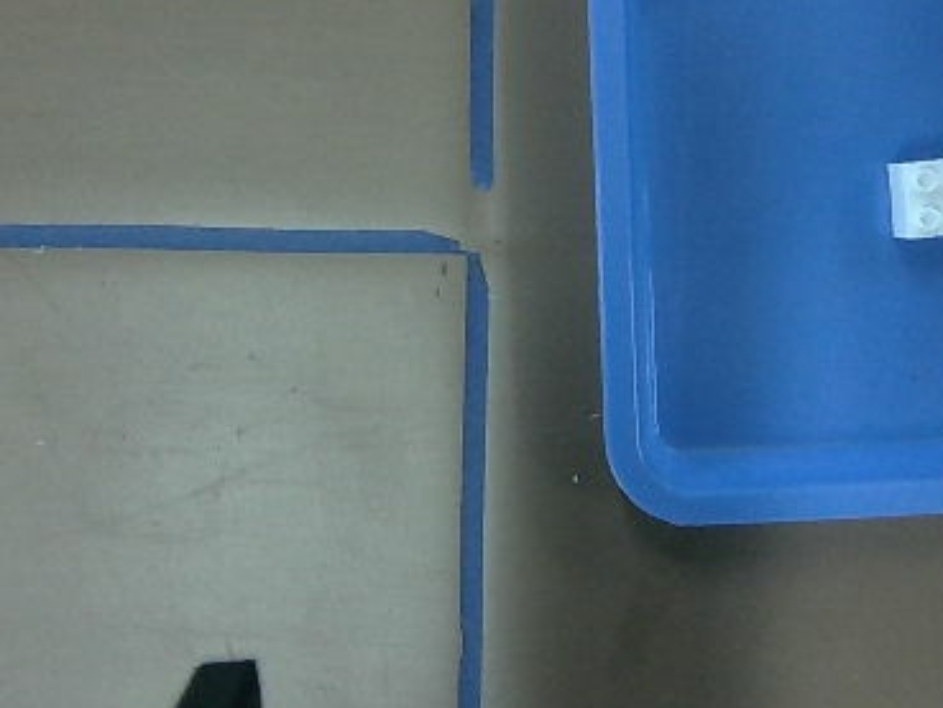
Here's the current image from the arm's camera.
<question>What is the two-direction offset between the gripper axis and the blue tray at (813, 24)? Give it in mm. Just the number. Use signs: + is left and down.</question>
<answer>-103, -112</answer>
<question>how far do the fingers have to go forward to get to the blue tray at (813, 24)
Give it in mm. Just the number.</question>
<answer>363</answer>
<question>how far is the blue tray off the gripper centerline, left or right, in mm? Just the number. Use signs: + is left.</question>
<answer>-103</answer>
